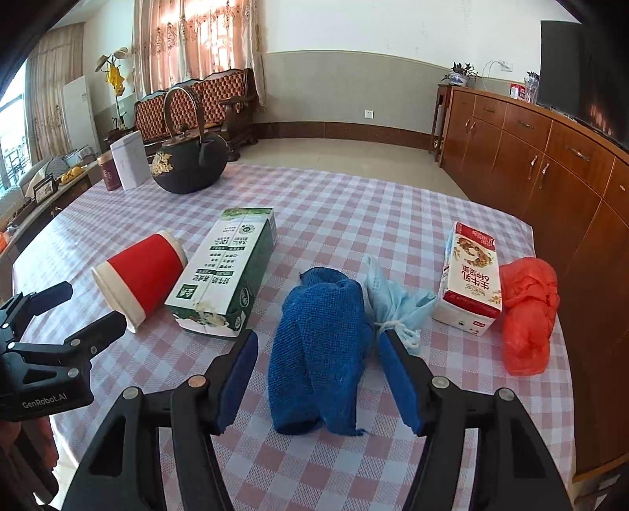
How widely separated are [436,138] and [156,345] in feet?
8.305

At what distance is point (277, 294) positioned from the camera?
7.99 inches

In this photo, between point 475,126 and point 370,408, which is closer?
point 370,408

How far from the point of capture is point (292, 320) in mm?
132

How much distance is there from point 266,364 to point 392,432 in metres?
0.096

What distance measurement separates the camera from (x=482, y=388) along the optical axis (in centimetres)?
13.1

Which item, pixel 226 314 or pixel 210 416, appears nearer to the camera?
pixel 210 416

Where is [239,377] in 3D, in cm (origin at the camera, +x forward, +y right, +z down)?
(8.7, -3.1, 4.2)

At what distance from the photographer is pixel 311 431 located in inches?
4.76

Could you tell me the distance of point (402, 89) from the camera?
1734 mm

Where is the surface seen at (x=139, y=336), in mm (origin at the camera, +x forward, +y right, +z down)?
(166, -157, 58)

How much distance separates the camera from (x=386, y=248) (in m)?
0.244

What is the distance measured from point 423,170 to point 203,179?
181.3 cm

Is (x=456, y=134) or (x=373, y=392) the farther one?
(x=456, y=134)

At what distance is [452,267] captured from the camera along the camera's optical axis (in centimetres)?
17.0

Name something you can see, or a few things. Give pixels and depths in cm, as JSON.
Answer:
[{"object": "rolled blue towel", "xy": [320, 350], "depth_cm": 11.9}]

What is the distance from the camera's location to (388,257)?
234 millimetres

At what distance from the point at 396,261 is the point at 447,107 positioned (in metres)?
2.091
